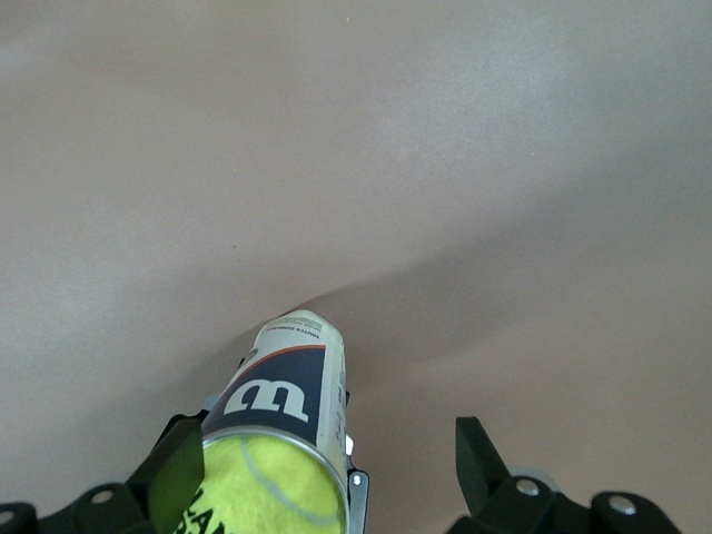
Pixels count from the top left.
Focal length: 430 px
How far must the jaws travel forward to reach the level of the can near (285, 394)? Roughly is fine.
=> 25 mm.
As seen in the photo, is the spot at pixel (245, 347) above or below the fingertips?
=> Above.
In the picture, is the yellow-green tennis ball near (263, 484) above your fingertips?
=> No.
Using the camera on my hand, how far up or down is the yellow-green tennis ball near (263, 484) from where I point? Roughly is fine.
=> Down: 12 mm.
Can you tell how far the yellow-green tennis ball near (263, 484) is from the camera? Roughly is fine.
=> 146 mm.
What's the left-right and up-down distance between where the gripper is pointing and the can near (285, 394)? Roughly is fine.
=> Left: 21 mm, then up: 2 mm.
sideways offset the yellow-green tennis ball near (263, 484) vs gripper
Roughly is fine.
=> Left: 22 mm.
